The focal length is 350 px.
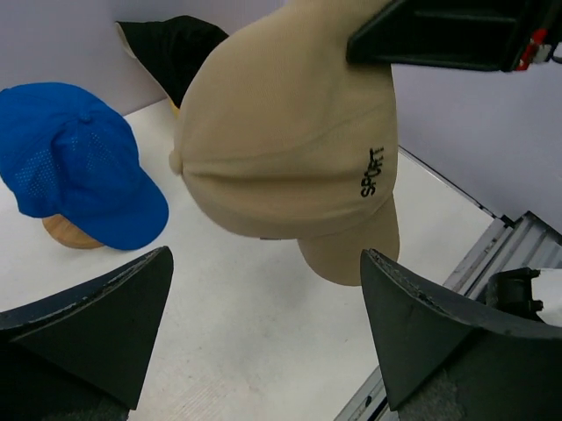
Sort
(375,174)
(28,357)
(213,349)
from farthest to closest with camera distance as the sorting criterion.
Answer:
(213,349) → (375,174) → (28,357)

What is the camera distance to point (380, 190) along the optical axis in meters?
0.218

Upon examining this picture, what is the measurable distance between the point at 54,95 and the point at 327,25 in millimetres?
405

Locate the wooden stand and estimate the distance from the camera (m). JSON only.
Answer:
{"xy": [70, 232], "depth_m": 0.552}

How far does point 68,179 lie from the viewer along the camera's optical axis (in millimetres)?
442

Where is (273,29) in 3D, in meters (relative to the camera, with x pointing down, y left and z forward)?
(-0.095, 0.003, 0.175)

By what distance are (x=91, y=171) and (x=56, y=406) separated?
1.429ft

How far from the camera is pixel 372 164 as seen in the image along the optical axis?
20.6 cm

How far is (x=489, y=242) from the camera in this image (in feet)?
2.209

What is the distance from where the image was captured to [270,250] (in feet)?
1.961

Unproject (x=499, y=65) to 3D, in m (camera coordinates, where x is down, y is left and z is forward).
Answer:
(-0.077, -0.114, 0.177)

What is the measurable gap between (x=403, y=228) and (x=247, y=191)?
0.522m

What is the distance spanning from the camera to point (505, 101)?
2.050 feet

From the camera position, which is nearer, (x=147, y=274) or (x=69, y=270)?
(x=147, y=274)

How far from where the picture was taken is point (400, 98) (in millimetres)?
781

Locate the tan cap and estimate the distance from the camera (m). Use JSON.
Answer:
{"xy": [291, 140], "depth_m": 0.185}

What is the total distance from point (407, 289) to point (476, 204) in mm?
761

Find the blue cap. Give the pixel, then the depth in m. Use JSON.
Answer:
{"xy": [75, 162], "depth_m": 0.431}

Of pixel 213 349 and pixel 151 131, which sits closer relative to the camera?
pixel 213 349

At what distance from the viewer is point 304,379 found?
1.589ft
